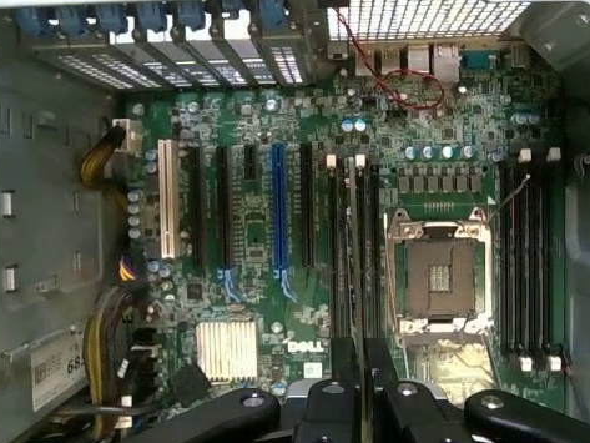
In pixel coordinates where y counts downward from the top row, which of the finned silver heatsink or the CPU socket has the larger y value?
the finned silver heatsink
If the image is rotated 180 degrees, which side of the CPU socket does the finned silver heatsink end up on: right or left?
right
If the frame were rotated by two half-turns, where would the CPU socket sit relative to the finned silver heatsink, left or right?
right
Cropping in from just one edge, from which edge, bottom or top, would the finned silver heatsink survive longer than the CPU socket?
top
